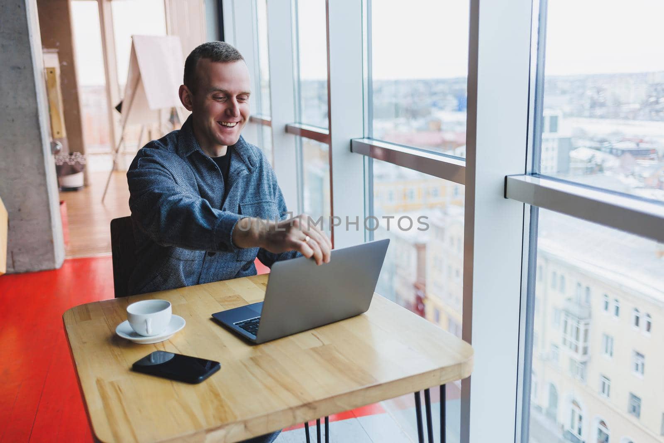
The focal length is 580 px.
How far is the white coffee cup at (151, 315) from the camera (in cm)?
121.7
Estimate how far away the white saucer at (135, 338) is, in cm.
124.1
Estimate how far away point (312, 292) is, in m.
1.210
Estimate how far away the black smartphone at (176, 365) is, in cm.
108.6
